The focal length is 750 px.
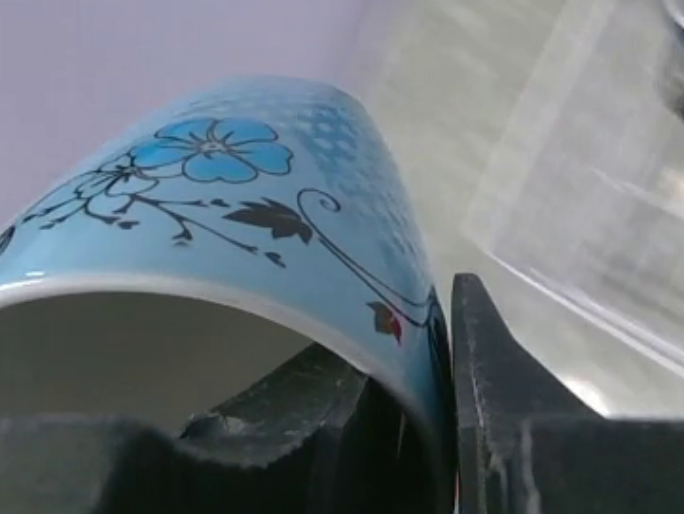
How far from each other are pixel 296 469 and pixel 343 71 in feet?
2.778

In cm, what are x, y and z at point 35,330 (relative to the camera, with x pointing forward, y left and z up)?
(13.6, 5.1, -1.2)

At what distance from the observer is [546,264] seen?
0.606 m

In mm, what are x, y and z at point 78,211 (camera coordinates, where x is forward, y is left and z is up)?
(109, 36, 7)

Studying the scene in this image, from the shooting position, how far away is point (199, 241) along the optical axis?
4.00 inches

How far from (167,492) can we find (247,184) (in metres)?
0.079

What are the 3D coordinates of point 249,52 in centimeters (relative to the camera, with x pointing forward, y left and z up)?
(80.1, 9.8, 21.9)

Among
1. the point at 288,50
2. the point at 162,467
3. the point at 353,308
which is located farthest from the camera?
the point at 288,50

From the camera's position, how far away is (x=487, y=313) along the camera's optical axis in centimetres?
11.6

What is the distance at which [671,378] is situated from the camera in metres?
0.509

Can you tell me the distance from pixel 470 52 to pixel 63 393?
64.0 cm

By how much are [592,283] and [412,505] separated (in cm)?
49.3

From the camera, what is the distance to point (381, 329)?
0.109 metres

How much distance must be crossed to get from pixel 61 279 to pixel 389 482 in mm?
56

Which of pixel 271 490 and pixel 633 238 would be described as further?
pixel 633 238

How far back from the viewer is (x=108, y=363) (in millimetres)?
153

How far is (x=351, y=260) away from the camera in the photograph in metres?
0.114

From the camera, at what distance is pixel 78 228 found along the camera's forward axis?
0.104 meters

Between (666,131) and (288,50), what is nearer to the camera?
(666,131)

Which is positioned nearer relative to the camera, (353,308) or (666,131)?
(353,308)

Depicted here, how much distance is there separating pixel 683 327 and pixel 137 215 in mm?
489

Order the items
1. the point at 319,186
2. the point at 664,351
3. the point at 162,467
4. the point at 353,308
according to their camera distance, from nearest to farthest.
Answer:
the point at 162,467 → the point at 353,308 → the point at 319,186 → the point at 664,351

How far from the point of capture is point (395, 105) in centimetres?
78.6
